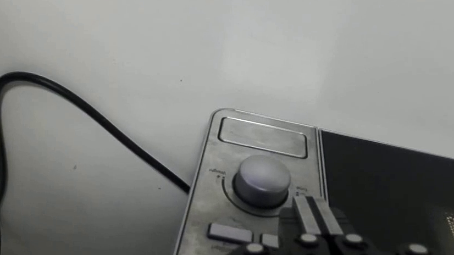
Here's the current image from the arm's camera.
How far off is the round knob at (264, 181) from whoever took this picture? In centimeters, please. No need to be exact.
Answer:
21 cm
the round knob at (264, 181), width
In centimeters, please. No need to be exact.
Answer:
3 cm
